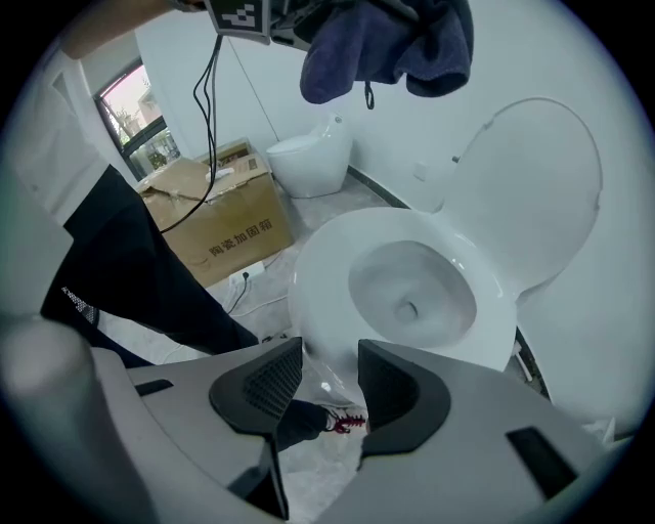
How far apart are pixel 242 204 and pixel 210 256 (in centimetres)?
32.1

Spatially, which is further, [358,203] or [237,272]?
[358,203]

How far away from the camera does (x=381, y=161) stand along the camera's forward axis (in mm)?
976

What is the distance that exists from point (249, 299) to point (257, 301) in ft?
0.17

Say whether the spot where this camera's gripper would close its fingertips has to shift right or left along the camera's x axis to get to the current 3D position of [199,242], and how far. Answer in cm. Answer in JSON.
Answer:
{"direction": "left", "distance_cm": 60.1}

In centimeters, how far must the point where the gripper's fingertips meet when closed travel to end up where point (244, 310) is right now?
72.9

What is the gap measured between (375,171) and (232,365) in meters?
1.36

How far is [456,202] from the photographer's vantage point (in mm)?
335

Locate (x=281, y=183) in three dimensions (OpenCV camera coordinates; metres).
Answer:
(-0.383, -0.647, 1.128)

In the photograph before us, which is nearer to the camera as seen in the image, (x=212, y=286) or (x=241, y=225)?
(x=241, y=225)

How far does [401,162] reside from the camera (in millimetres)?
812

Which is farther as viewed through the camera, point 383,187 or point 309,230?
point 383,187

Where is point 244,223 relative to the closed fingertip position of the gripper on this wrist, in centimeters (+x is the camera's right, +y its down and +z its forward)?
(-39.5, -24.4, 55.2)

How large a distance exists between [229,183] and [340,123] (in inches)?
32.07

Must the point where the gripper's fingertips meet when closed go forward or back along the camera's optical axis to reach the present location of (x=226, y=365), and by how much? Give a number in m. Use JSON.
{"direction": "back", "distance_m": 0.045}

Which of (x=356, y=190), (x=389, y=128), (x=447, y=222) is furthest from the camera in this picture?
(x=356, y=190)

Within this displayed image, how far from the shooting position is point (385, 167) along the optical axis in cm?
96.5

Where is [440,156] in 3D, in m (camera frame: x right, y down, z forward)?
(0.542, -0.529, 0.565)

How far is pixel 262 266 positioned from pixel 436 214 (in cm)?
82.8

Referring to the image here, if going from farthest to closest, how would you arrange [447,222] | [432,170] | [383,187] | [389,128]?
[383,187] > [389,128] > [432,170] > [447,222]

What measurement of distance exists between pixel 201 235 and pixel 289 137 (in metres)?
1.32

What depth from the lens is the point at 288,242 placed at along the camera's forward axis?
87.8cm

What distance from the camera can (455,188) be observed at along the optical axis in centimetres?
32.5

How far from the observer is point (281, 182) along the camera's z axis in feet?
3.65

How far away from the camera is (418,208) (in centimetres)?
86.1

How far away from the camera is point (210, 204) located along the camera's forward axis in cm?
52.3

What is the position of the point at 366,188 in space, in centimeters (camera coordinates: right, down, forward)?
(33.0, -66.8, 126.7)
